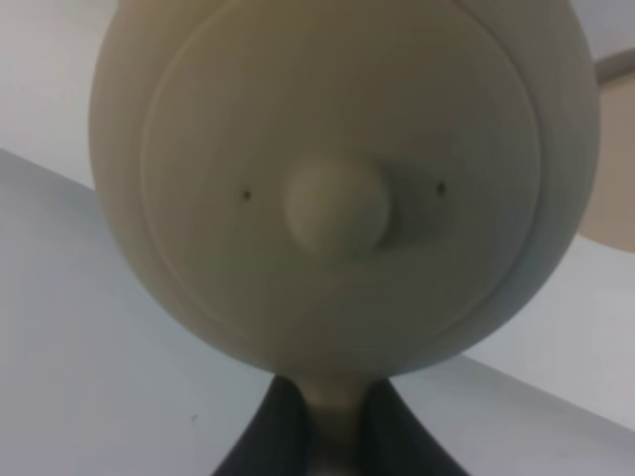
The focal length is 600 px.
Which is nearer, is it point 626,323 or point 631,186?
point 631,186

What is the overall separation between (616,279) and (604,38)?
16.1 cm

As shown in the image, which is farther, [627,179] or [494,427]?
[494,427]

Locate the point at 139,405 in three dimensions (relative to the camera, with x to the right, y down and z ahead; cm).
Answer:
(-11.7, 11.3, 40.4)

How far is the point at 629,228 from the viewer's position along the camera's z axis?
0.244m

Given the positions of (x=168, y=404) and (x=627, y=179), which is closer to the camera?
(x=627, y=179)

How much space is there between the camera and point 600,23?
0.165 m

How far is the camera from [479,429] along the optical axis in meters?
0.471

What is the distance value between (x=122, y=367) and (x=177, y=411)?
0.048 metres

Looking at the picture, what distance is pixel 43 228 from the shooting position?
0.387m

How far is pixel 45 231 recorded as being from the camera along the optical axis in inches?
15.27

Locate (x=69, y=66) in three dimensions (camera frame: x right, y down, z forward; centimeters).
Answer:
(-11.4, -7.8, 28.1)

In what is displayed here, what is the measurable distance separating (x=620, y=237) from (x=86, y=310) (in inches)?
12.30

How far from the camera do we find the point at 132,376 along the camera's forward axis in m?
0.406

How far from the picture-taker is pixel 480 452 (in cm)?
46.8

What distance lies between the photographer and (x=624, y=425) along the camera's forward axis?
506 millimetres

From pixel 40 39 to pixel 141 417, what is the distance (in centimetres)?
24.6
